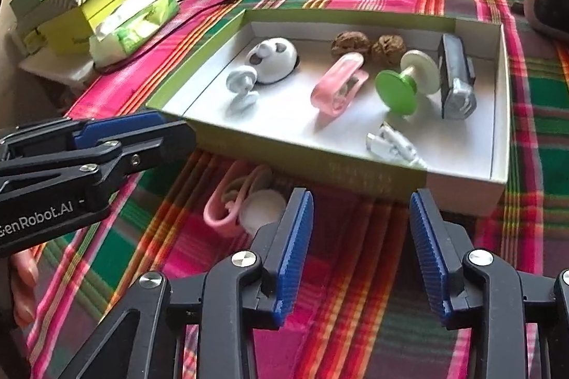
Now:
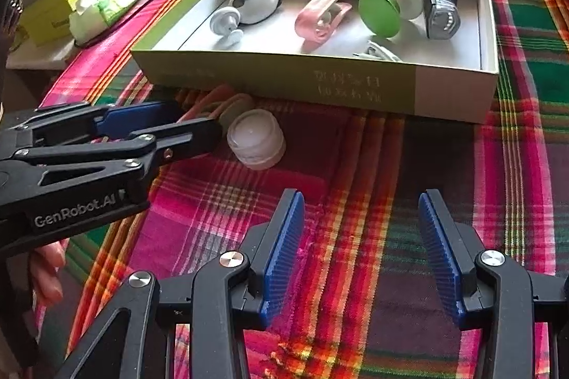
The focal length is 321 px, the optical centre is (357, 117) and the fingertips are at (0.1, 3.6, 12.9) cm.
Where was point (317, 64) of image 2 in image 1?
[331, 158]
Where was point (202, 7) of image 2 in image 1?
[220, 56]
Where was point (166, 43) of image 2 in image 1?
[182, 94]
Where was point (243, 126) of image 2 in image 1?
[254, 207]
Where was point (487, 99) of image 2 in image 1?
[494, 199]
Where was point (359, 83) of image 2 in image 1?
[371, 177]
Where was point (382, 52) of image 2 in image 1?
[396, 139]
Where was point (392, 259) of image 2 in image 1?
[383, 342]
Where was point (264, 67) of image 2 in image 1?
[280, 151]
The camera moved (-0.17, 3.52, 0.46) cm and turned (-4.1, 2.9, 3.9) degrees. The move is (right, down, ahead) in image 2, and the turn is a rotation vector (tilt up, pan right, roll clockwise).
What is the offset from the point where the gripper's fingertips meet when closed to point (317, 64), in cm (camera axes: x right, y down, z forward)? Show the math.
In image 1: (331, 158)
Lens distortion: small
Without the rotation = (331, 158) rotated by (4.1, -2.9, -3.9) degrees = (317, 137)
Disparity in y = 137 - 64 = 73 px
Pixels from centre = 137 - 117 = 20 px
Depth = (focal length * move down - pixels from centre * move ahead) / disparity = (321 * 3.52 - 20 * 0.46) / 73 = (1129.92 - 9.2) / 73 = 1120.72 / 73 = 15.4 cm
Right of the camera = (x - centre x) * depth / focal length = (317 - 357) * 15.4 / 321 = -1.9 cm
Down from the camera = (y - centre y) * depth / focal length = (64 - 117) * 15.4 / 321 = -2.5 cm
From the fingertips = (right, down, depth) - fingertips = (-1.9, -2.5, 15.4) - (0.1, 3.6, 12.9) = (-2.0, -6.1, 2.5) cm
Between the fingers? no
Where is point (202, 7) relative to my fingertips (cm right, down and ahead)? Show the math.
In image 1: (220, 56)
Lens distortion: too large to triangulate
Depth: about 25.6 cm
Right of the camera: about -14.2 cm
Down from the camera: about -10.0 cm
From the fingertips = (right, down, depth) - fingertips = (-14.2, -10.0, 25.6) - (0.1, 3.6, 12.9) = (-14.3, -13.6, 12.7) cm
Between the fingers? no
